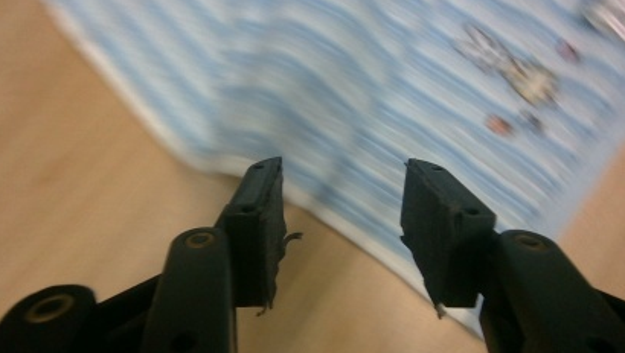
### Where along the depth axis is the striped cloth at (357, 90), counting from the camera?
Approximately 7.5 inches.

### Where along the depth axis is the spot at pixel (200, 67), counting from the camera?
Approximately 7.9 inches.

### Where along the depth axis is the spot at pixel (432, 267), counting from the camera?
Approximately 3.4 inches.

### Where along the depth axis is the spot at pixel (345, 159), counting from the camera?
Approximately 7.2 inches.

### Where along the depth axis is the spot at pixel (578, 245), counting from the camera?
Approximately 6.6 inches.

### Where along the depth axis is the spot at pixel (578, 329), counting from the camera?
Approximately 1.9 inches.

